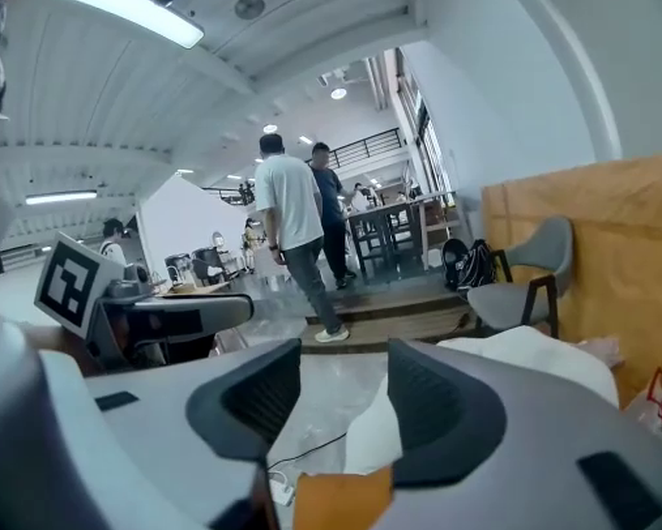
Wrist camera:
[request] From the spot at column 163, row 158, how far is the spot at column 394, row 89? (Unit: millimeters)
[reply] 6317
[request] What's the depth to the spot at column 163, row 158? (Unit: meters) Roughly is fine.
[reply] 2.29
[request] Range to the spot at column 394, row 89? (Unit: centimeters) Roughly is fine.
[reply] 443
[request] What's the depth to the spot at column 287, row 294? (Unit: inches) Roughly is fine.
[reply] 105
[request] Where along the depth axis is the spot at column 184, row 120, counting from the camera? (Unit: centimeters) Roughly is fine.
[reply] 181
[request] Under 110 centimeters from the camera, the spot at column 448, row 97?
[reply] No
